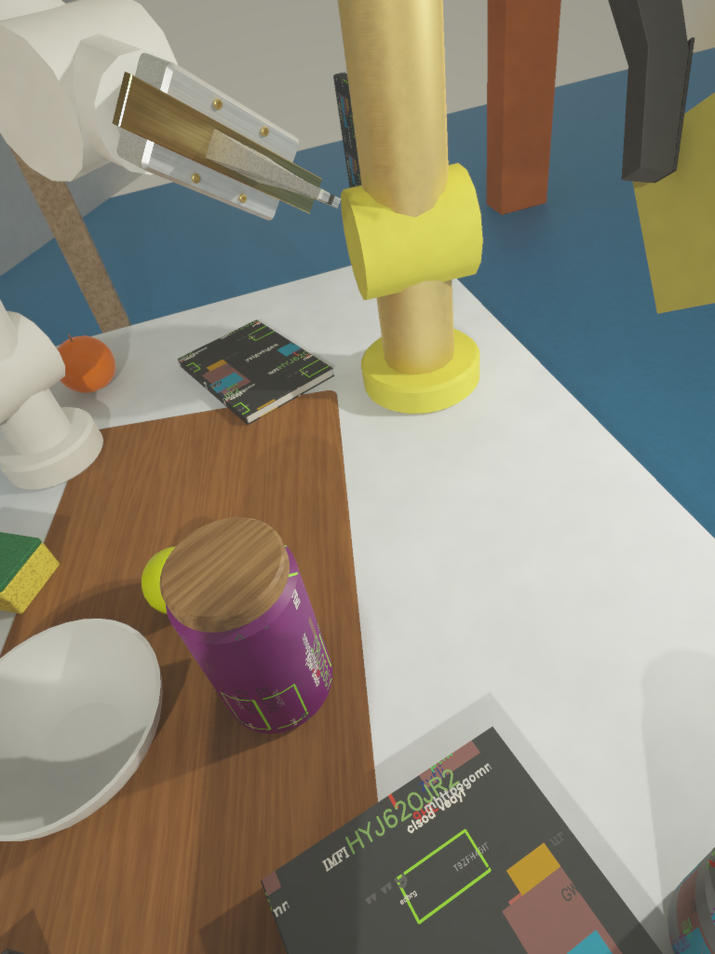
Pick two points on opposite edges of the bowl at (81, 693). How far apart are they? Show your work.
Real size ≈ 14.5 cm
Opposite edges: (81, 620), (81, 820)
Size in the image = 820 - 620 = 200 px
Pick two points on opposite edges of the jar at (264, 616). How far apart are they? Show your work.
Real size ≈ 7.6 cm
Opposite edges: (197, 661), (305, 589)
Size in the image = √((305 - 197)² + (661 - 589)²) = 130 px
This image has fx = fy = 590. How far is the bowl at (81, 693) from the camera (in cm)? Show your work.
Distance = focal length · real size / size in the image = 590 · 14.5 / 200 = 42.8 cm
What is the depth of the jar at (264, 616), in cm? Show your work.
Distance = focal length · real size / size in the image = 590 · 7.6 / 130 = 34.5 cm
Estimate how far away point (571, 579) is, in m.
0.478
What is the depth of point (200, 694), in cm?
45.2
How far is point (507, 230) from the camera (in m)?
2.932
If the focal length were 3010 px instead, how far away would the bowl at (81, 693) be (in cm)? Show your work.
Distance = focal length · real size / size in the image = 3010 · 14.5 / 200 = 218.2 cm
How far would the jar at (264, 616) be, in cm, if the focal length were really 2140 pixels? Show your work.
Distance = focal length · real size / size in the image = 2140 · 7.6 / 130 = 125.1 cm
